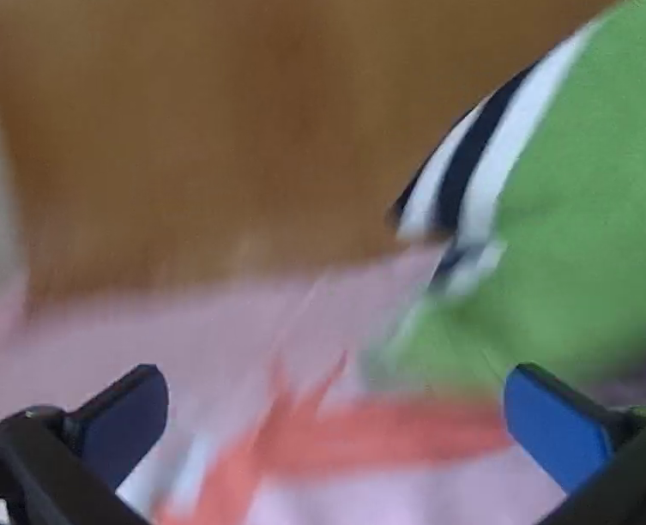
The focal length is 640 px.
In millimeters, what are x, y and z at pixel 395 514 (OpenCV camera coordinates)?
(27, 95, 227)

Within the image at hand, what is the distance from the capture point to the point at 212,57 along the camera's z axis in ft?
1.864

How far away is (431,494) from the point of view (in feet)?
0.761

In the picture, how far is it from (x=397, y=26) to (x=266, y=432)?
15.10 inches

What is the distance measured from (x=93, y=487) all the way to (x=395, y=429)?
21.6cm

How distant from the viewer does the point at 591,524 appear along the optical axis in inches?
2.60

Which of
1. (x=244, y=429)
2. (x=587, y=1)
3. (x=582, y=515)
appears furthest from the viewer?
(x=587, y=1)

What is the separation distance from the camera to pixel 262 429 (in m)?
0.307

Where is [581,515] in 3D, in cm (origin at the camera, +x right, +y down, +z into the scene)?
(3.0, 3.1, 6.8)

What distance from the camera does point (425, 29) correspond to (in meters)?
0.532

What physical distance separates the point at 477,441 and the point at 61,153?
20.82 inches

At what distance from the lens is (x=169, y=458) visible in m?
0.303

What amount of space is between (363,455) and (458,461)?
0.043 meters

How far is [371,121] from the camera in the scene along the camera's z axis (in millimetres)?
566

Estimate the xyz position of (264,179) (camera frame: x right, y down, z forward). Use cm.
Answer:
(-5.5, -7.8, 59.7)

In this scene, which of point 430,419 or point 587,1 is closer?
point 430,419

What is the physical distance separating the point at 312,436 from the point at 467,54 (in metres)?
0.383

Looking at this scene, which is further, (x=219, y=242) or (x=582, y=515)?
(x=219, y=242)

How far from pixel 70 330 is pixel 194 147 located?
0.208 metres

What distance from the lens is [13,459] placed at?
0.267 ft

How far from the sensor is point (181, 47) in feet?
1.865

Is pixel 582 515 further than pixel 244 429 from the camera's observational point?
No

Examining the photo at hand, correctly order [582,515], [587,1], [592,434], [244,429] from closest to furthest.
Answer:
[582,515], [592,434], [244,429], [587,1]
